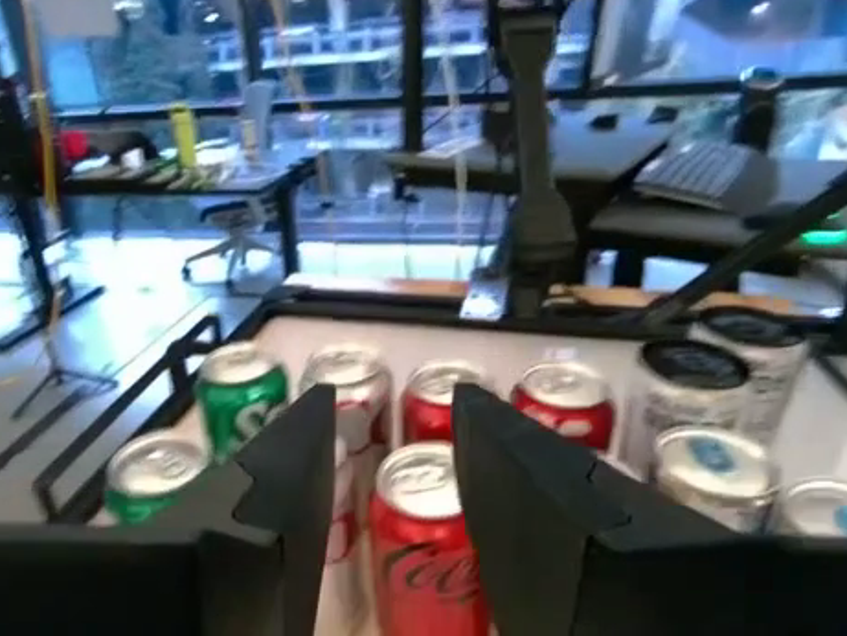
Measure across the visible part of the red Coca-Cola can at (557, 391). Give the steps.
True size ≈ 5.8 cm
Endpoints: (524, 375), (614, 420)
Size in pixels = √((614 - 524)² + (420 - 375)²) = 101 px
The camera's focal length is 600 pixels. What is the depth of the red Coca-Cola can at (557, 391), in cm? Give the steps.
Depth = focal length · true size / size in pixels = 600 · 5.8 / 101 = 34.5 cm
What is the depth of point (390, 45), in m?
3.133
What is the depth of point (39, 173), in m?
2.282
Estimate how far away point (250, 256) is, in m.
3.377
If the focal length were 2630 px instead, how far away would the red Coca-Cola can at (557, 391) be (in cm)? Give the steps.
Depth = focal length · true size / size in pixels = 2630 · 5.8 / 101 = 151.0 cm
